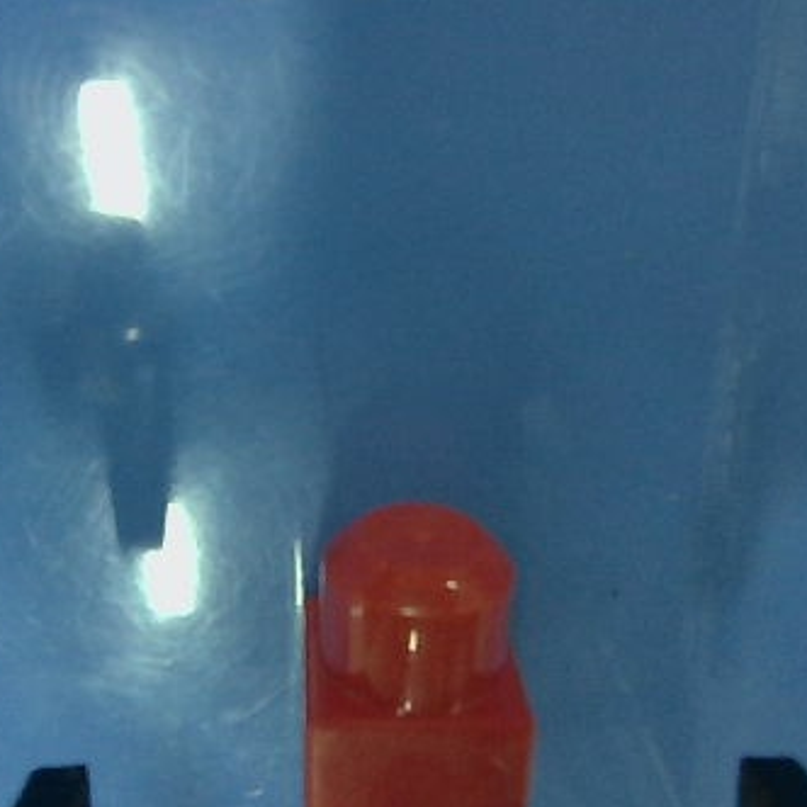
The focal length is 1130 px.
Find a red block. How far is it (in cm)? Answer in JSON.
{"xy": [419, 708], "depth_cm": 15.3}
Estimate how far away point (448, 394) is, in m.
0.164
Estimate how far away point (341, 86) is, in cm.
14.5
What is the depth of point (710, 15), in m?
0.143
